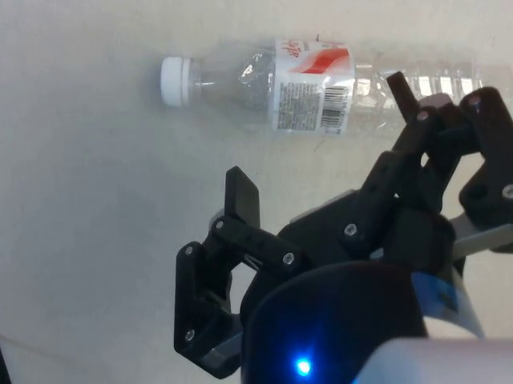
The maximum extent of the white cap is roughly 3.1 centimeters.
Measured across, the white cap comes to 1.8 centimeters.
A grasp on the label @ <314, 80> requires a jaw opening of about 4.8 centimeters.
